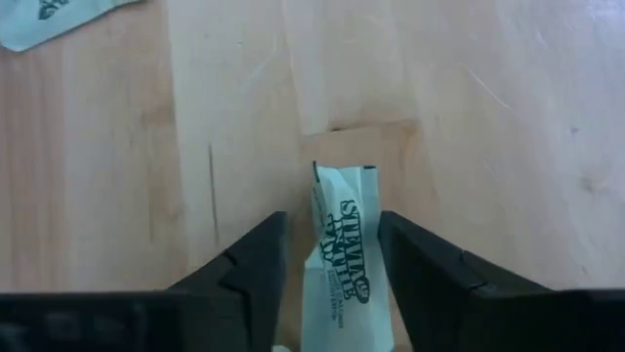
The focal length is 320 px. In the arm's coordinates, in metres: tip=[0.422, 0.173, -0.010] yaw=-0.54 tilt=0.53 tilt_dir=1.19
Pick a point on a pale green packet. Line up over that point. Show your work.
Pale green packet: at (346, 314)
Spot straight below the gripper: (341, 228)
Error right in the picture ~ 0.001 m
Error up in the picture ~ -0.025 m
Picture right, in the arm's axes = (cos(yaw), sin(yaw)) = (cos(-0.54), sin(-0.54)) = (0.858, -0.514)
Picture up, in the arm's axes = (-sin(yaw), cos(yaw)) = (0.514, 0.858)
Move = error right * picture right + error up * picture up = 0.001 * (0.858, -0.514) + (-0.025) * (0.514, 0.858) = (-0.012, -0.022) m
New position = tip + move = (0.422, 0.173) + (-0.012, -0.022) = (0.410, 0.151) m
Length of the move = sqrt((-0.012)**2 + (-0.022)**2) = 0.025 m
Lined up before moving (within 0.02 m)? 0.025 >= 0.02, so no
